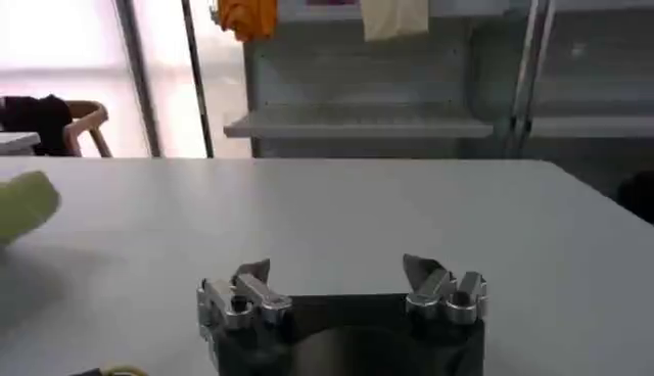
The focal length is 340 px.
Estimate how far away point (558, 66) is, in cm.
131.0
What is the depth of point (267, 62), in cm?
143.6
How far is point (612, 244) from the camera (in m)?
0.341
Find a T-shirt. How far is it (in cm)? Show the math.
Position in the image: (22, 203)
Endpoints: (30, 172), (30, 231)
Size in the image = 231 - 172 = 59 px
True size ≈ 5.7 cm
Depth = focal length * true size / size in the image = 340 * 5.7 / 59 = 32.8 cm
